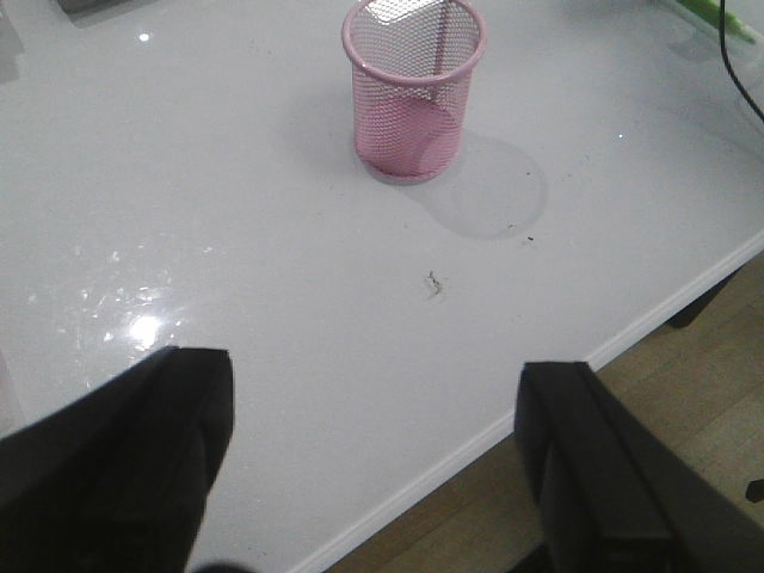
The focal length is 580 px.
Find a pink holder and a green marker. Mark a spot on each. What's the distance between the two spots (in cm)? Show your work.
Pink holder: at (414, 50), depth ≈ 40.5 cm
Green marker: at (735, 26), depth ≈ 50.4 cm
Difference across the image ≈ 28.5 cm
Depth difference = 50.4 − 40.5 = 9.9 cm
Distance = √(difference across the image² + depth difference²) = √(28.5² + 9.9²) = 30.2 cm
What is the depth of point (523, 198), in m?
0.419
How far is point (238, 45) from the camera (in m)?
0.493
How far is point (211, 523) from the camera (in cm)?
31.6
